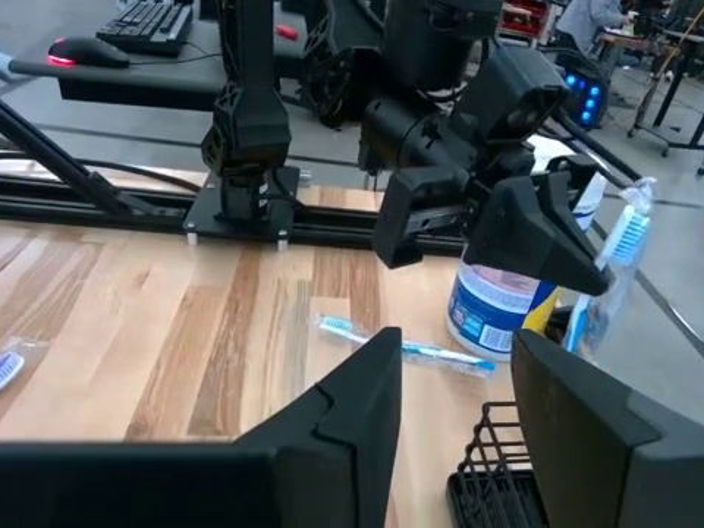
L/R offset from the gripper to the toothbrush located at (3, 368): Left by 33 cm
vertical TCP jog to the toothbrush located at (3, 368) in wrist frame: Down by 15 cm
the toothbrush located at (3, 368) depth along approach from the jaw tips: 22 cm
